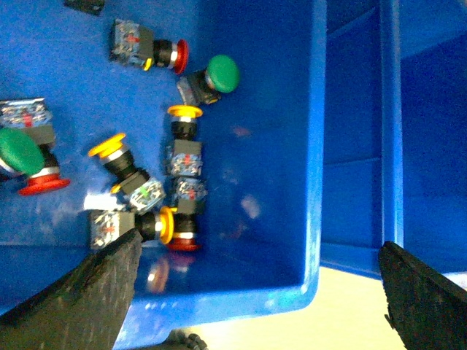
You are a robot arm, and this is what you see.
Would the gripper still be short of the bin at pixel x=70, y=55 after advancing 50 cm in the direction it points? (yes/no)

no

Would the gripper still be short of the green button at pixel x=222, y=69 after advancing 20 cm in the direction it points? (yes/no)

yes

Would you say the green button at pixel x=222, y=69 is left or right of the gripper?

left

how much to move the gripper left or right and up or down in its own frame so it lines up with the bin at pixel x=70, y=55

left: 17.2 cm, up: 3.3 cm

